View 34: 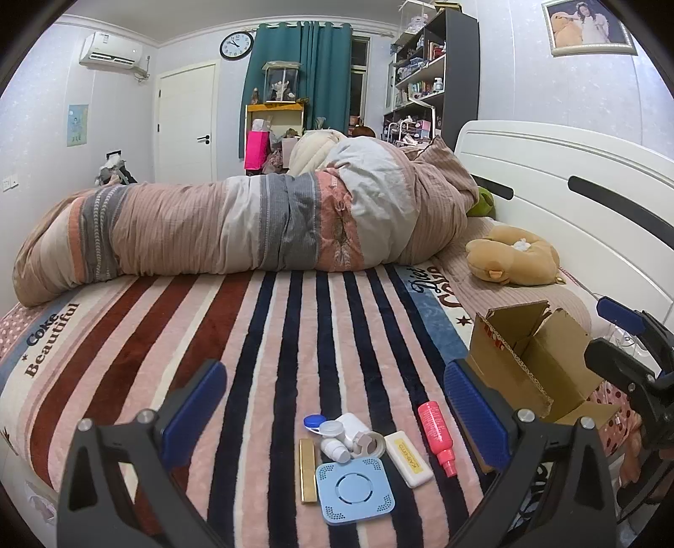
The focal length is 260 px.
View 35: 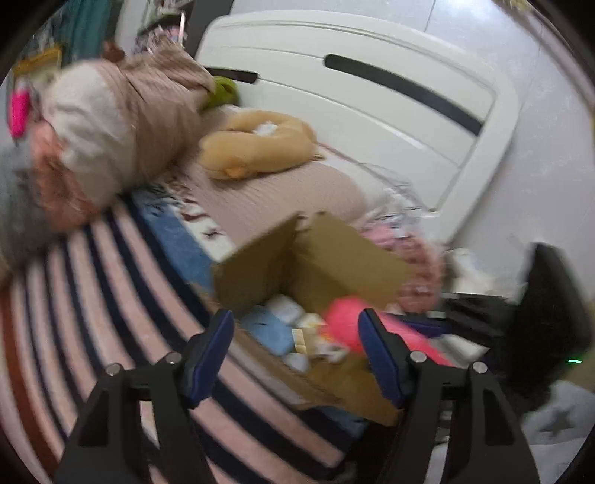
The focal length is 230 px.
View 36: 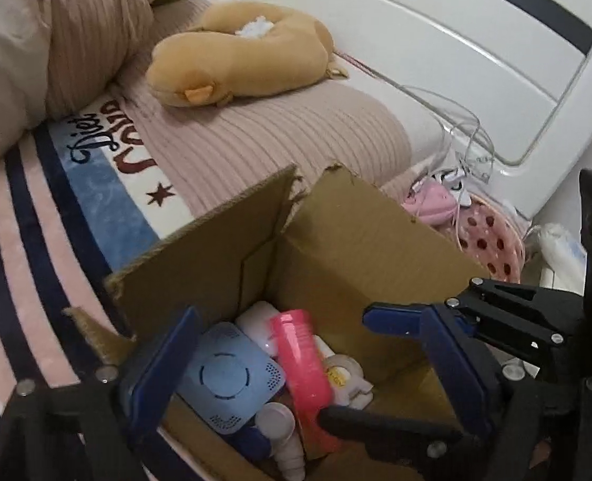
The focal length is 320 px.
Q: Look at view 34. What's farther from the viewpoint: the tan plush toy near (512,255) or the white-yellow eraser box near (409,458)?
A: the tan plush toy
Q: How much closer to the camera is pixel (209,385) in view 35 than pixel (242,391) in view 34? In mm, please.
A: 277 millimetres
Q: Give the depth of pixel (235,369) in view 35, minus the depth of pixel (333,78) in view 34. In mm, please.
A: -1874 millimetres
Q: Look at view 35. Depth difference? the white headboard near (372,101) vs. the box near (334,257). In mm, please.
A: 248 millimetres
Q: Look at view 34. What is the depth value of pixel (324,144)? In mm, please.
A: 1849 millimetres
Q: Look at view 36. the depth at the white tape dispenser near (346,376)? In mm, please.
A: 264 millimetres
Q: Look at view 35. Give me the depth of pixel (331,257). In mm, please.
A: 293 millimetres
